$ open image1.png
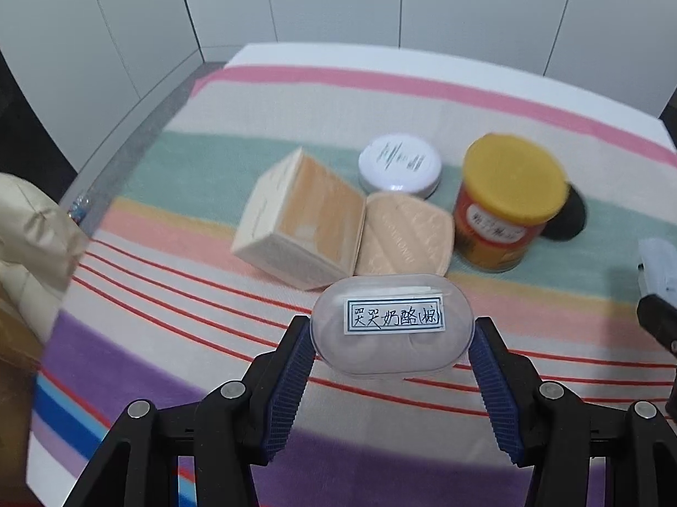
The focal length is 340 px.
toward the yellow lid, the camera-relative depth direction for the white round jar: closer
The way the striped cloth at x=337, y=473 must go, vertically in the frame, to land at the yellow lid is up.
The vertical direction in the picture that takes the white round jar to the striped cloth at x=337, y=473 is down.
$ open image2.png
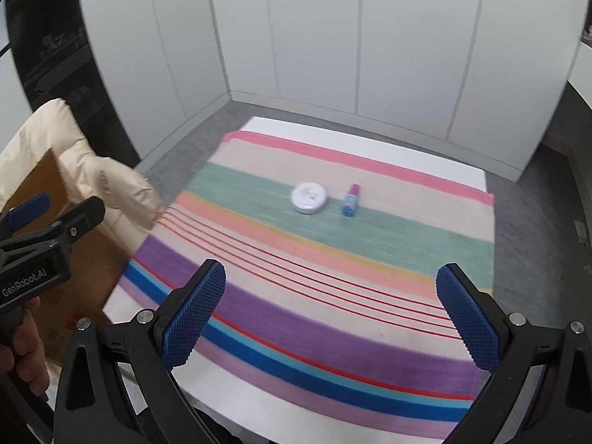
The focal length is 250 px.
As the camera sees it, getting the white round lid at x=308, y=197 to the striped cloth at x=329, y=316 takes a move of 3.2cm right, 14.7cm down and 10.9cm back.
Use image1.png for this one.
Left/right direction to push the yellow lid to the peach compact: left.
